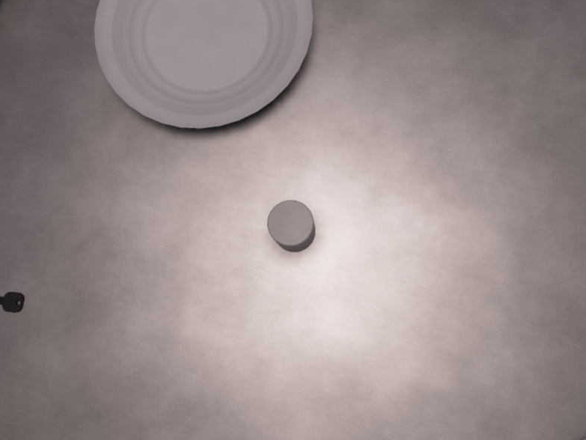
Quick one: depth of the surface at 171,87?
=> Measured from the camera, the surface at 171,87 is 48.3 cm away.
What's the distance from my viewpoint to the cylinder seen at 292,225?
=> The cylinder seen at 292,225 is at a depth of 40.8 cm.
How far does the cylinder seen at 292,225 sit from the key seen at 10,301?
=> From the key seen at 10,301 to the cylinder seen at 292,225 it is 26.9 cm.
